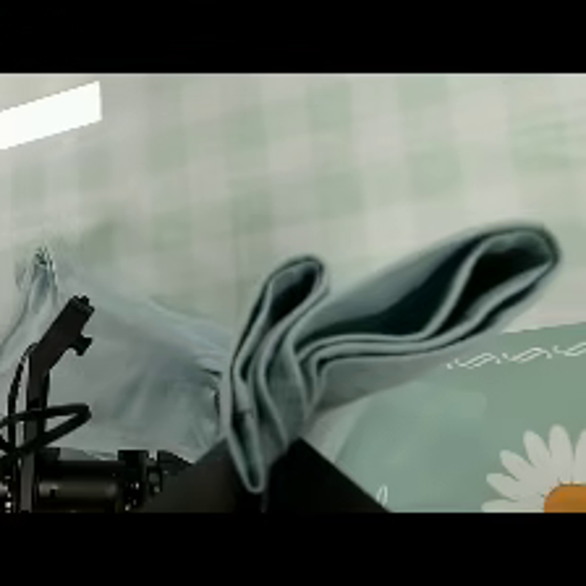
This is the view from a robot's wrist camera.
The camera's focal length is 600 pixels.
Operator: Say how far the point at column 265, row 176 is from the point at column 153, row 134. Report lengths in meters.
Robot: approx. 0.128 m
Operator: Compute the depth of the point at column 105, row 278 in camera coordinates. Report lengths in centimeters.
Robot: approx. 56.2 cm
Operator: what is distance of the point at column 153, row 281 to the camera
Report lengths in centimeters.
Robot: approx. 54.4 cm
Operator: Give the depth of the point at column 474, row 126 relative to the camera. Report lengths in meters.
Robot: approx. 0.472 m
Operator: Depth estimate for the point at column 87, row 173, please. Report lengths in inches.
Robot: approx. 23.2 in
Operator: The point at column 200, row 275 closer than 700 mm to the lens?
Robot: yes
